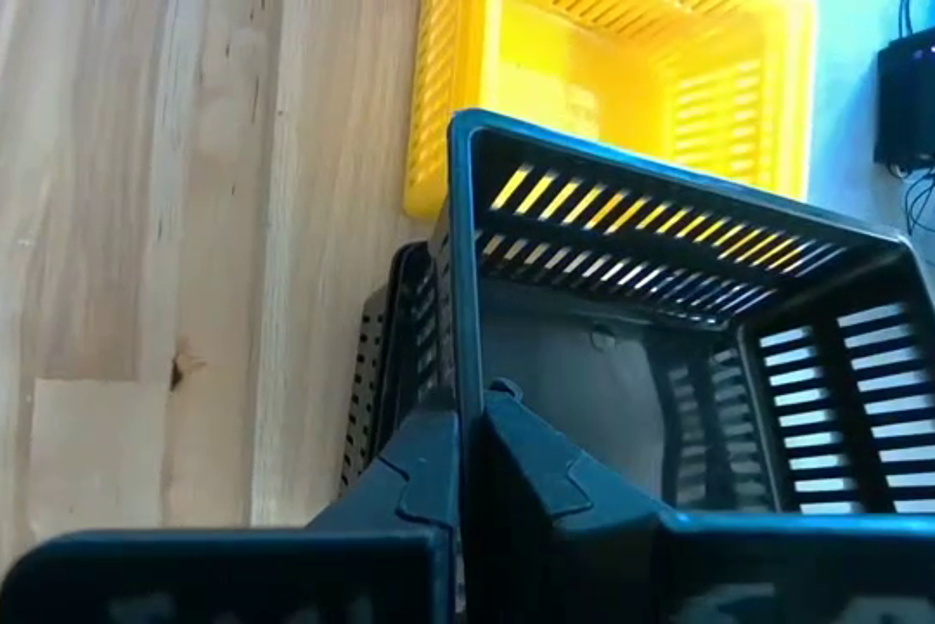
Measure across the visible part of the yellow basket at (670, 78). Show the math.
True size ≈ 20.2 cm
Edge pixels: (412, 109), (809, 109)
Size in the image = 809 − 412 = 397 px
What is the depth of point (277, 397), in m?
0.251
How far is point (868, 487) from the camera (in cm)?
17.2
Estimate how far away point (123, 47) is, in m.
0.220
